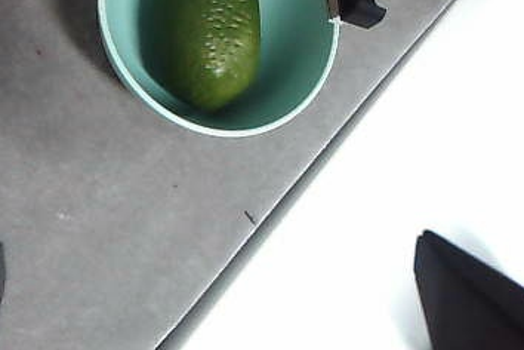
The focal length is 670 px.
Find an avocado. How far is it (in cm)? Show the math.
Location: (209, 24)
Opposite edges: (153, 27), (259, 27)
Size in pixels = 259 - 153 = 106 px
Physical size ≈ 5.3 cm
Depth = focal length · physical size / size in pixels = 670 · 5.3 / 106 = 33.5 cm
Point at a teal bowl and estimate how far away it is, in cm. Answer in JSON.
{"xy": [110, 8], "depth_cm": 31.6}
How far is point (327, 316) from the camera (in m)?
0.372
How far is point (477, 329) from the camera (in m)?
0.097
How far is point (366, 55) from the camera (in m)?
0.408
